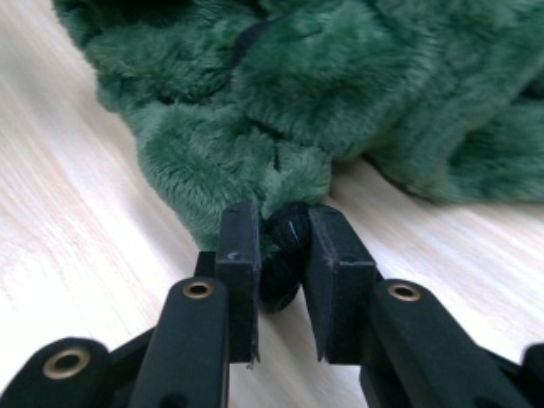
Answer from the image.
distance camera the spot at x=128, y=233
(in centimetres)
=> approx. 13.3 cm
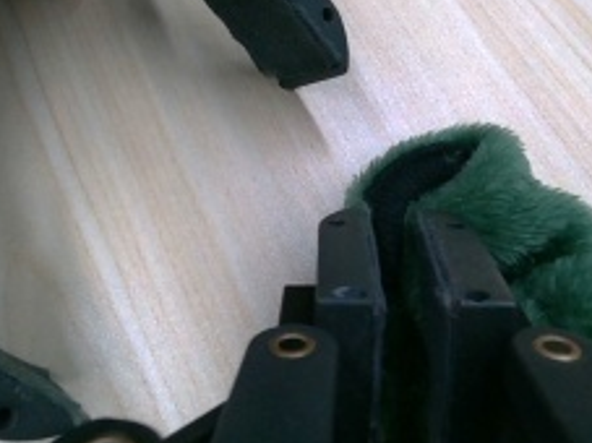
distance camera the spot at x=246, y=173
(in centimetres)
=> approx. 12.6 cm
